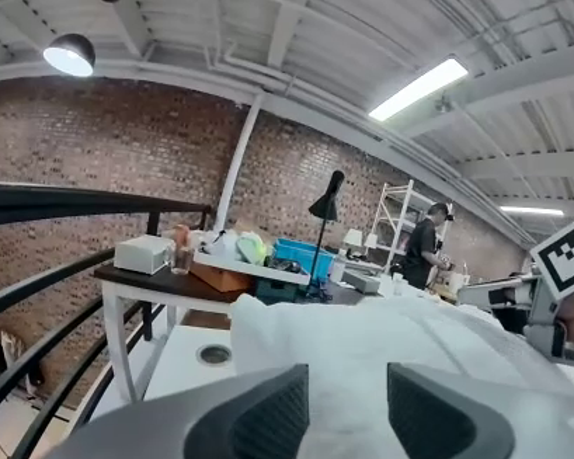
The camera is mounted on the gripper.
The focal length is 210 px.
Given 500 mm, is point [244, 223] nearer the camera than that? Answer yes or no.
no
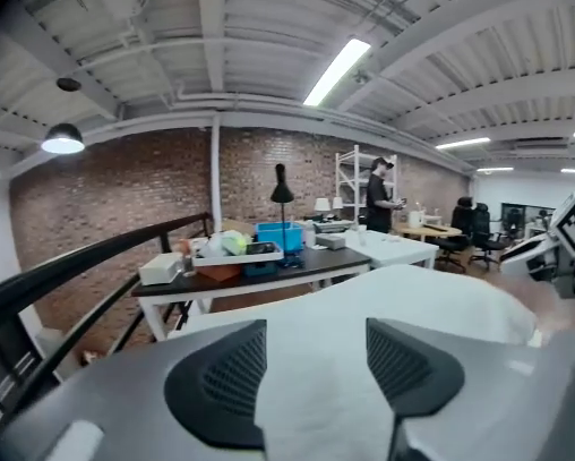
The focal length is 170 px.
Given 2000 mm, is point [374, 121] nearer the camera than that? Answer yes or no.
no
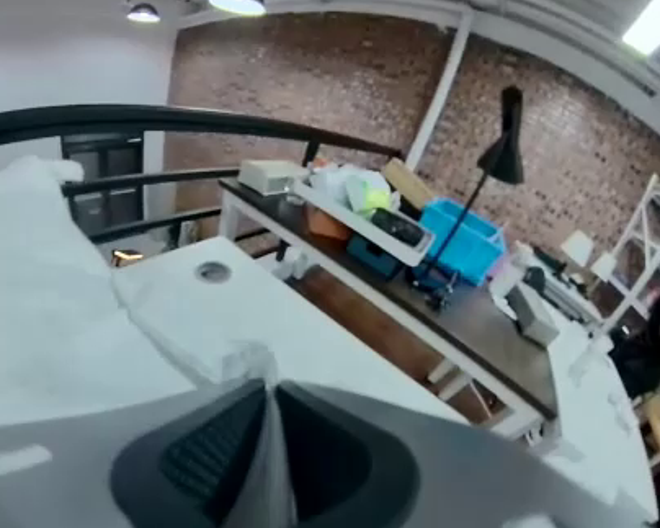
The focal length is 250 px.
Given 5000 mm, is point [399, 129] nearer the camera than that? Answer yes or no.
yes
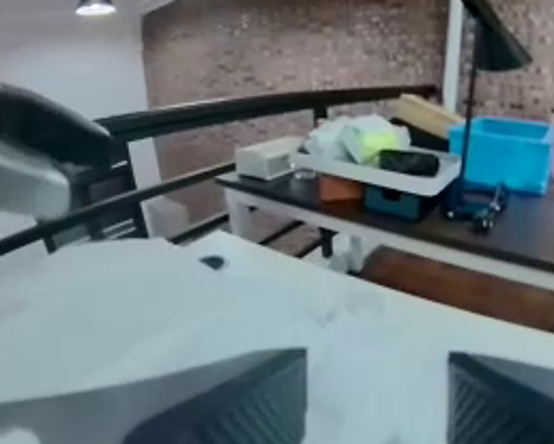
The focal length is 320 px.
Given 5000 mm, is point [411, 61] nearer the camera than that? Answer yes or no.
yes
